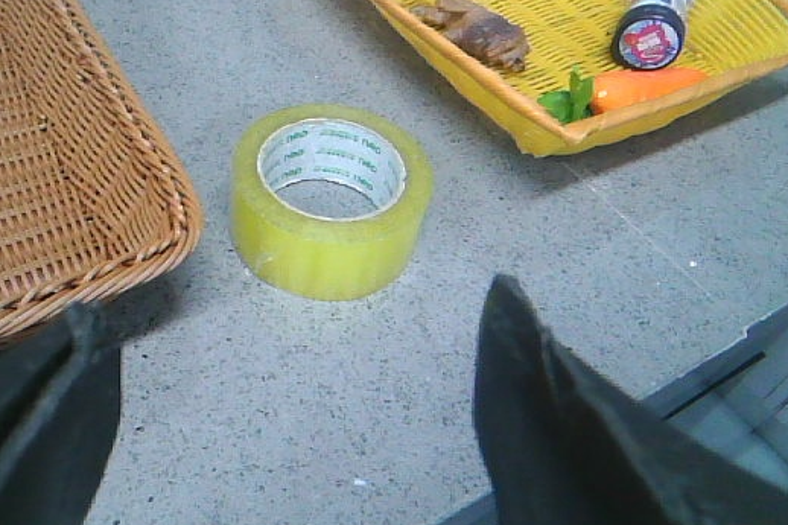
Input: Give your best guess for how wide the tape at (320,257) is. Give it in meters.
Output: Just about 0.104 meters.
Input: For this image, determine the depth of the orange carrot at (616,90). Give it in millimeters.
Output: That's 488 millimeters.
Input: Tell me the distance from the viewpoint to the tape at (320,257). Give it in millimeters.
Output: 377 millimeters from the camera.
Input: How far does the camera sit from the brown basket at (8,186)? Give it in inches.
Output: It's 16.3 inches away.
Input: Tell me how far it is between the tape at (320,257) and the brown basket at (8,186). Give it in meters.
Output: Approximately 0.179 meters.
